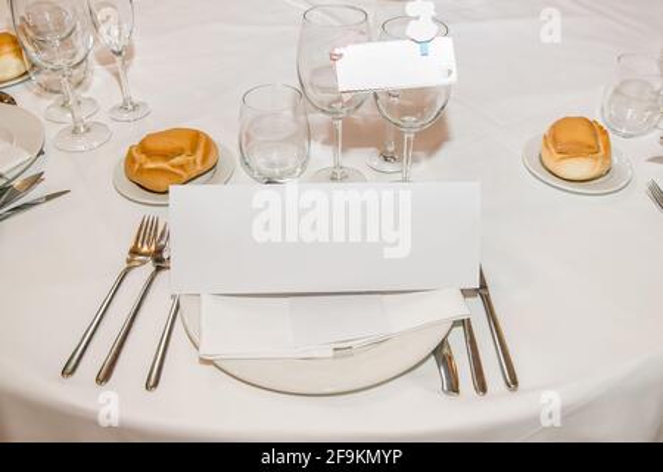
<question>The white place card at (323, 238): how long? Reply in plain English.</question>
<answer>Roughly 0.279 meters.</answer>
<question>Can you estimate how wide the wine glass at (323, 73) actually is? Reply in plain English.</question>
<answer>Somewhere near 0.075 meters.</answer>
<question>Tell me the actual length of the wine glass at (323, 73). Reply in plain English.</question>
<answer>It's about 0.189 meters long.</answer>
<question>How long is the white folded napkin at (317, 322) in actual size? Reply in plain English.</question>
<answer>Approximately 0.239 meters.</answer>
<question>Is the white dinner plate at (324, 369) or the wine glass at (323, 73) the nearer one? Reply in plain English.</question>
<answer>Pretty sure it's the white dinner plate.</answer>
